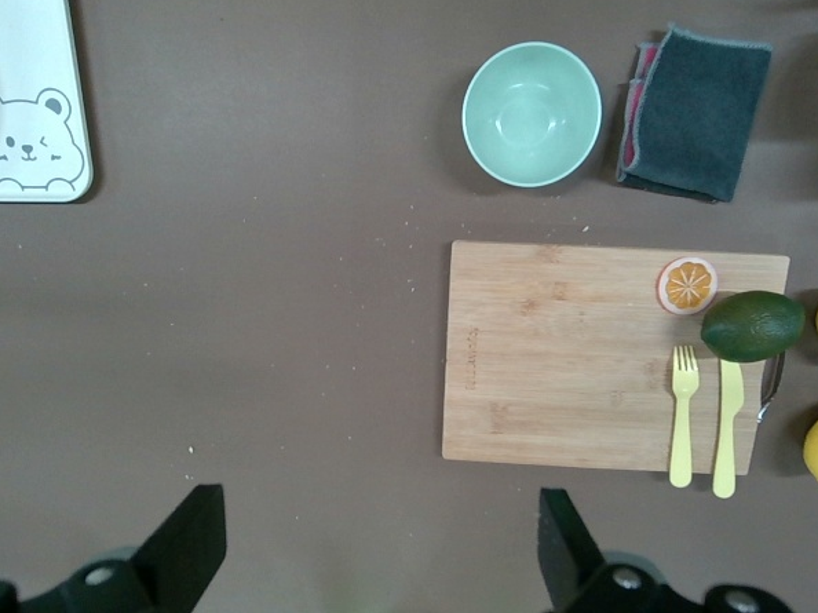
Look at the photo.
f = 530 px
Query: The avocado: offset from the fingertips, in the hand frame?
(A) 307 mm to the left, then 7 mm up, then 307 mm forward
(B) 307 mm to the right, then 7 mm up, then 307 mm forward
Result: (B)
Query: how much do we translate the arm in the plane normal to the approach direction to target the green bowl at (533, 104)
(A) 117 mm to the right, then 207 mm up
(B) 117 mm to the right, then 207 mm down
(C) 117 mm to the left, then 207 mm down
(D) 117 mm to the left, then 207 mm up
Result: (A)
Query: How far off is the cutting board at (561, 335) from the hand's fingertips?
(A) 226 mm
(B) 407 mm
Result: (B)
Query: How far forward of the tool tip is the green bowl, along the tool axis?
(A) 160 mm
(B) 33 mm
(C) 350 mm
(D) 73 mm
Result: (C)
